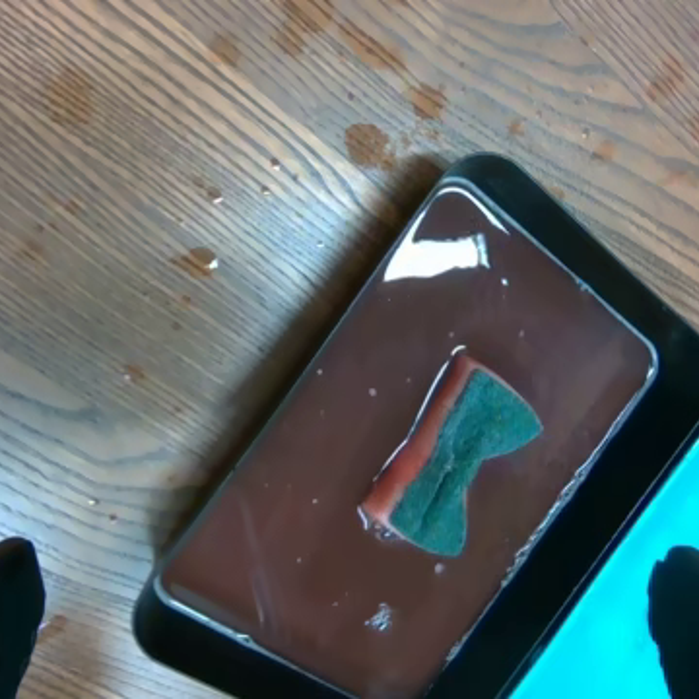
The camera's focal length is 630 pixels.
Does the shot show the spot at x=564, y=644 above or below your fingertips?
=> Below.
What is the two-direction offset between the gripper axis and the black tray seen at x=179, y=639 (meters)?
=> Left: 0.082 meters, down: 0.188 meters.
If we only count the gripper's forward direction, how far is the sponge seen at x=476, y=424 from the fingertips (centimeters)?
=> Around 18.9 centimeters.
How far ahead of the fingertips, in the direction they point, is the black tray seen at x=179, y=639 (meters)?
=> Around 0.141 meters.
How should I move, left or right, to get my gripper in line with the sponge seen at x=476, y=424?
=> Right.
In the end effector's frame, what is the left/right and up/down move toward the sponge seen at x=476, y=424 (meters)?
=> Right: 0.063 meters, down: 0.095 meters.
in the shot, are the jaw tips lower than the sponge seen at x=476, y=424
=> Yes.
